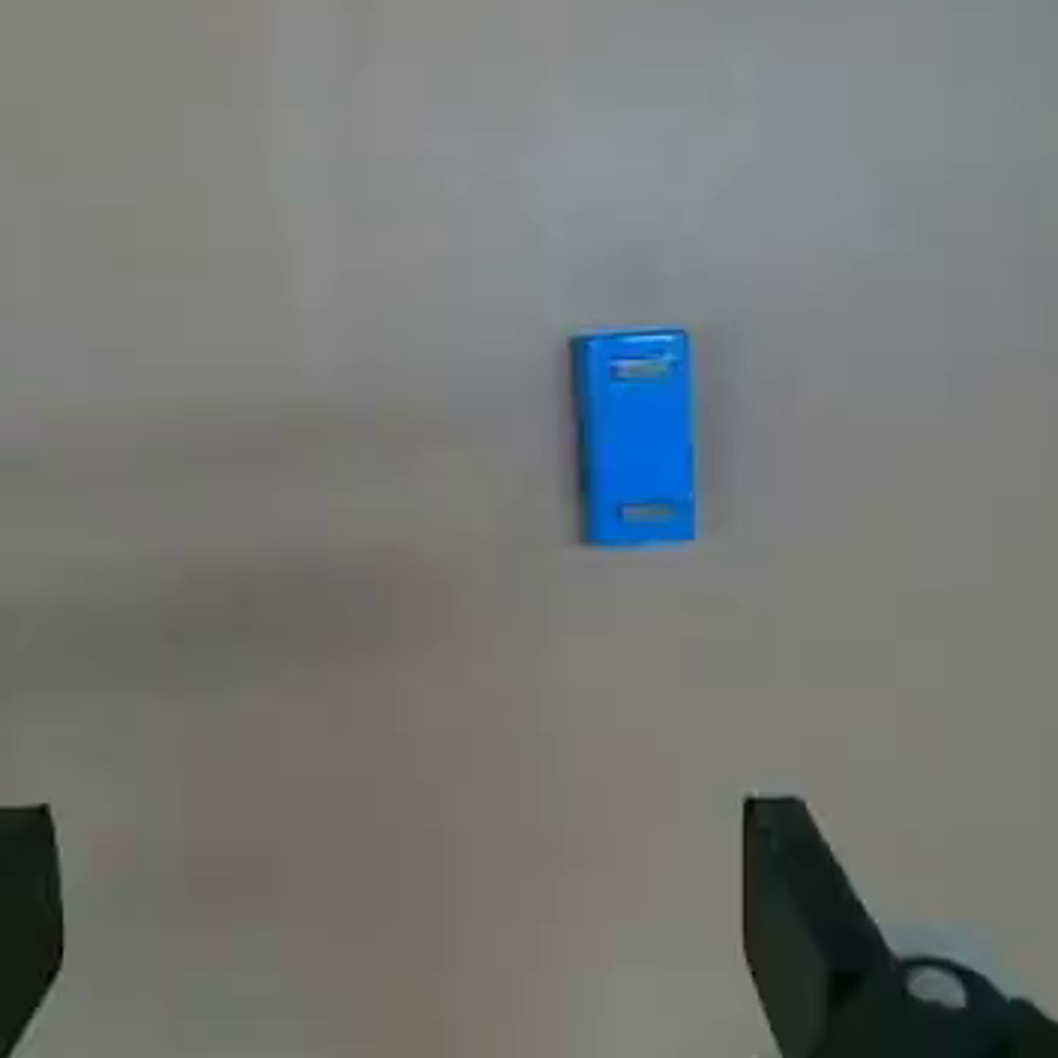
(1) Please report the distance between the lens and the eraser. Measure in cm. Tell me briefly.
Solution: Approximately 58.0 cm.
(2) Determine the physical width of the eraser. Measure in cm. Tell me briefly.
Solution: Something like 6.0 cm.
(3) Estimate the physical length of the eraser from the picture. Measure in cm. Tell me briefly.
Solution: Probably 10.9 cm.
